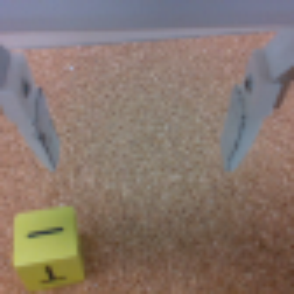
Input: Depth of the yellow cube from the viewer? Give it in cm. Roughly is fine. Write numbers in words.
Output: Twenty centimetres
